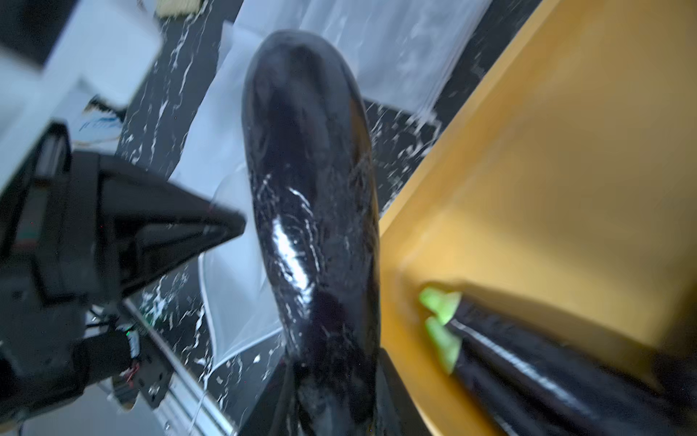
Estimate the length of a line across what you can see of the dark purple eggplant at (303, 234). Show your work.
Real span: about 3.5 cm
Edges: (258, 240), (378, 226)
Span in the image = sqrt((378 - 258)^2 + (240 - 226)^2) = 121 px
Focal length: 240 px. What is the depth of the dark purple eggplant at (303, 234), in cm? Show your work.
Depth = focal length * real span / span in the image = 240 * 3.5 / 121 = 6.9 cm
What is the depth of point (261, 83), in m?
0.07
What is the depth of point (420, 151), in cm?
22.3
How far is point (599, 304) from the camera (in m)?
0.16
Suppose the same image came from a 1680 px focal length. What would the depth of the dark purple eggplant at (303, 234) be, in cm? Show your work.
Depth = focal length * real span / span in the image = 1680 * 3.5 / 121 = 48.6 cm
